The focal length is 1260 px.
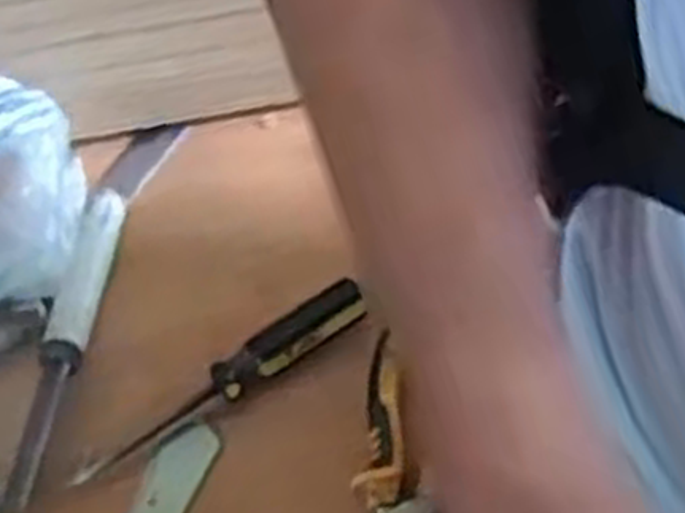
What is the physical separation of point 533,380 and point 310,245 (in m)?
0.371

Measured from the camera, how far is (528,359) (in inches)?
12.07

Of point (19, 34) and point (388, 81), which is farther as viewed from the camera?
point (19, 34)

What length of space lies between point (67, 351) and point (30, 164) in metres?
0.100

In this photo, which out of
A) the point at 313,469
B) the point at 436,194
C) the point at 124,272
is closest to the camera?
the point at 436,194

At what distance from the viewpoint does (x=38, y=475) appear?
0.593 m

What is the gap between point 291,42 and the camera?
1.129ft

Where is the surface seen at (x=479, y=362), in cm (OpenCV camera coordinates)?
(3.3, 2.6, 30.4)

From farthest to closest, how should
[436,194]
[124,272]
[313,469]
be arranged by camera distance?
[124,272] > [313,469] > [436,194]

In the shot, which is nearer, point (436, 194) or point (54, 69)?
point (436, 194)

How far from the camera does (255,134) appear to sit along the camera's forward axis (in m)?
0.720

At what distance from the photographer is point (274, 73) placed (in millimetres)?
708

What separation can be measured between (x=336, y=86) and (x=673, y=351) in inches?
4.91

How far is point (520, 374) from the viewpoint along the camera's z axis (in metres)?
0.305

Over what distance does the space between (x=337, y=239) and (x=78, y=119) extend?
0.160m

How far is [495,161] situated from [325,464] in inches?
11.42

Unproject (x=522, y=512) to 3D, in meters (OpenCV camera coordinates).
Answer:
(0.042, 0.060, 0.292)

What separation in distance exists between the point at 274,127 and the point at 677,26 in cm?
41.7

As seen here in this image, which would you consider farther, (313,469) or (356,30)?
(313,469)

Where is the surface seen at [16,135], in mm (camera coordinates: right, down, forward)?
(-166, -61, 651)

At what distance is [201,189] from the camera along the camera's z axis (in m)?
0.698

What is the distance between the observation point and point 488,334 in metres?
0.307

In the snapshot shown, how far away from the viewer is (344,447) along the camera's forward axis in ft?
1.937
